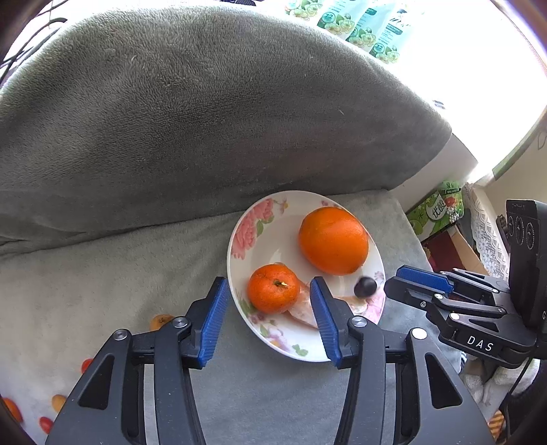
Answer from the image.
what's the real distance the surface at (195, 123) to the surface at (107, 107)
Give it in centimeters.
5.5
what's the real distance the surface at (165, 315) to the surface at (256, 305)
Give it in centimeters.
7.7
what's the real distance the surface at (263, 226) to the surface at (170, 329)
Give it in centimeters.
15.2
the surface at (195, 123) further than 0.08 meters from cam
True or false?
True.
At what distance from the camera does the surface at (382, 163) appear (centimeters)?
25.6
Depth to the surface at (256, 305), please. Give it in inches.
6.1
